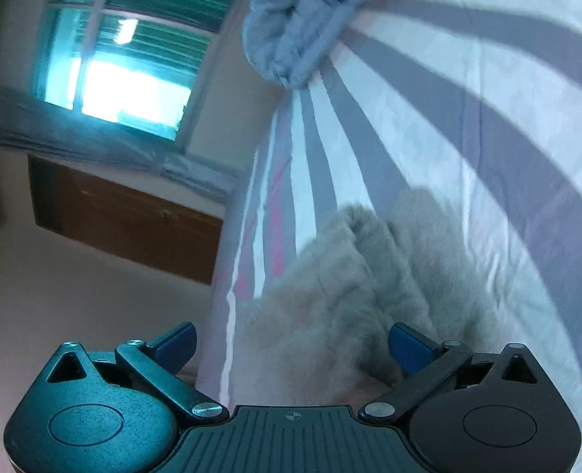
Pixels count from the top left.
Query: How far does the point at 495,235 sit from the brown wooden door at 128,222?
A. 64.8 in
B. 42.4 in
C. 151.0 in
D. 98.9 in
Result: D.
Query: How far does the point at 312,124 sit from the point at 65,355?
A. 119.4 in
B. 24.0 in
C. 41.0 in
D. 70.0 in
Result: B.
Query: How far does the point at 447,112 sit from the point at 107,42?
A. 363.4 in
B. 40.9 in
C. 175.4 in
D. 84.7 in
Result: D.
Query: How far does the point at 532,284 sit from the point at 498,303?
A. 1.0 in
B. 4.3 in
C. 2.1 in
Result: A.
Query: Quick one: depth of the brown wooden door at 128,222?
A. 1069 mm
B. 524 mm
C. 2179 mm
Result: C.
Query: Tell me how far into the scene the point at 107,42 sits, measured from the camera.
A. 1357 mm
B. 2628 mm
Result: A.
